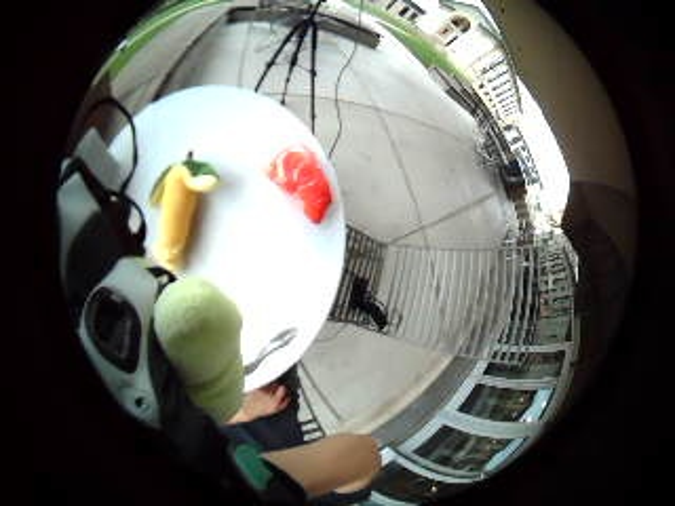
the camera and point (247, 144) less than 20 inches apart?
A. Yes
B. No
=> A
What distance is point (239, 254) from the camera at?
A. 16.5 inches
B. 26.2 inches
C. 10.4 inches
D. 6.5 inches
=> C
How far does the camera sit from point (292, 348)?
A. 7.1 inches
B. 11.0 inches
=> B
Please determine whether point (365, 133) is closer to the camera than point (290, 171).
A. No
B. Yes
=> A
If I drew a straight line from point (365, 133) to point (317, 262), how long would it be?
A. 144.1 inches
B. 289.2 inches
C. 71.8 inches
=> C
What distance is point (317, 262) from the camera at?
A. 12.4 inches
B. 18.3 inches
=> A
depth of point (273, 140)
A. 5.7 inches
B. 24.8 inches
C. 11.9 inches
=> C
